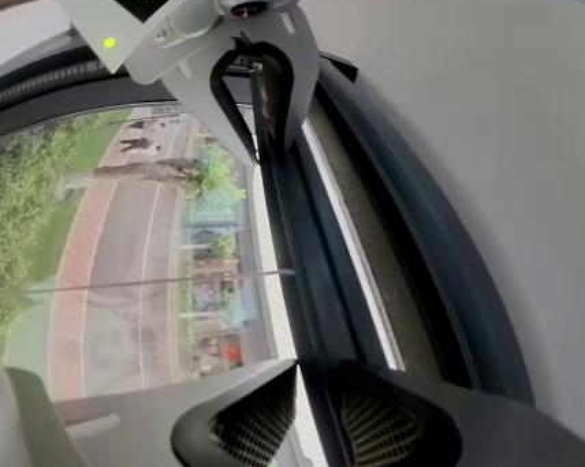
Pick the farther one: the surface at (361, 85) or the bar at (284, 231). Answer in a sentence.
That's the surface at (361, 85).
Is it the surface at (409, 387) or the surface at (320, 357) that's farther from the camera? Tell me briefly.
Probably the surface at (320, 357).
The surface at (343, 352) and the surface at (484, 164): which is further from the camera? Answer in a sentence.
That's the surface at (484, 164).
The surface at (327, 398) is how far from the camera (centimeters)? Tell me briefly.
8.3 cm.
Guess how far the surface at (295, 292) is from the lens. Use centimeters. Tell me briefly.
Somewhere near 10.8 cm.
